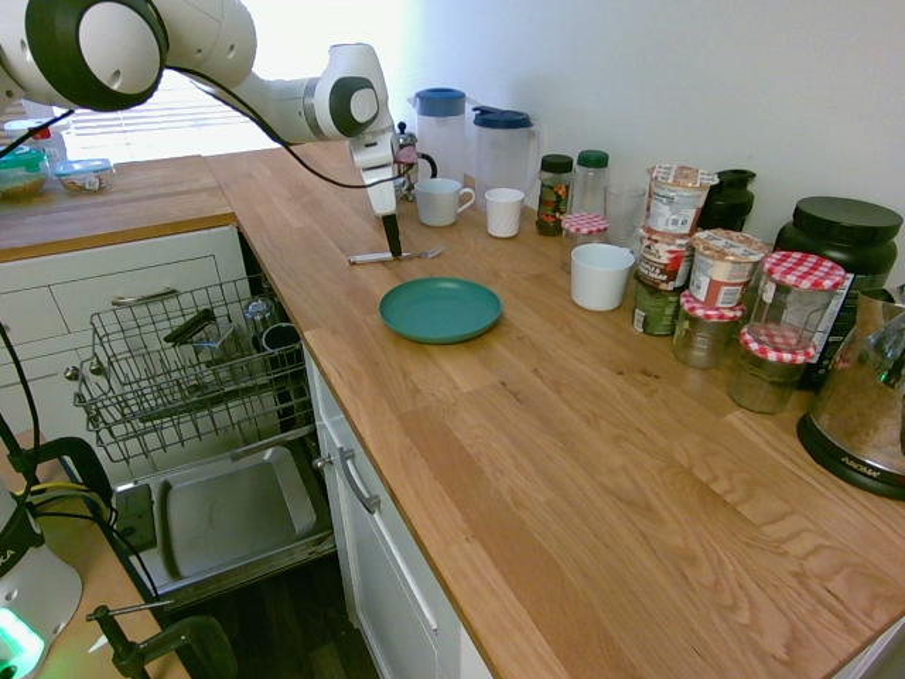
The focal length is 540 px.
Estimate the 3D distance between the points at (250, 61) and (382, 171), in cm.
28.4
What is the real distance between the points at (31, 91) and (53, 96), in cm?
2.1
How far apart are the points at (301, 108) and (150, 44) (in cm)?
34.8
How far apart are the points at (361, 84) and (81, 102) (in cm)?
42.5
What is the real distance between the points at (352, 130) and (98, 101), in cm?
40.1
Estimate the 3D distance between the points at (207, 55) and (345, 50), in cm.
28.9
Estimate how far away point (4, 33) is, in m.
0.438
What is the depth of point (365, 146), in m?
0.894
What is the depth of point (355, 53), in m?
0.829
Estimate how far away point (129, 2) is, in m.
0.451
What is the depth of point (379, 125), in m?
0.893
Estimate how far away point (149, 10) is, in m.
0.472
